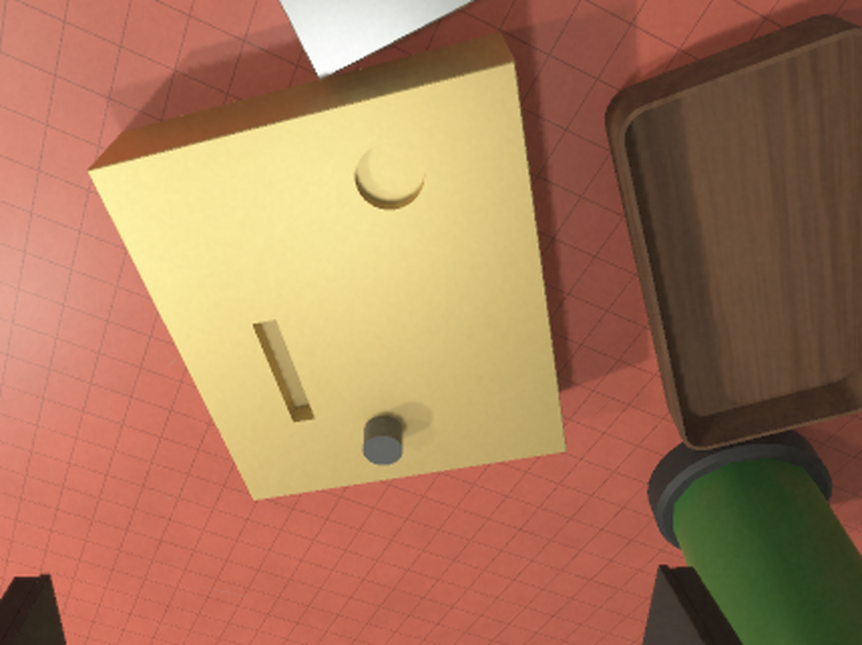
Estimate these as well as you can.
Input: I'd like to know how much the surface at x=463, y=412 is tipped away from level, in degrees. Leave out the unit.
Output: 0
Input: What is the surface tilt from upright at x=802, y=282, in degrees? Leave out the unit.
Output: 90
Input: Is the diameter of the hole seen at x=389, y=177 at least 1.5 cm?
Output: yes
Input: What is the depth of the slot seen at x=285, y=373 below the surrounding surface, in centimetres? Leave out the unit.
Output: 1.0
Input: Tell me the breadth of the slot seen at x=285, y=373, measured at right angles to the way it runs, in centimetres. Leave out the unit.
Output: 1.1
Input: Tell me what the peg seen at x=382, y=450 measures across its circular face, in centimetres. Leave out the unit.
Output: 1.8
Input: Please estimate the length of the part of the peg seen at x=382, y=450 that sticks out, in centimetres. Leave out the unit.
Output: 1.4
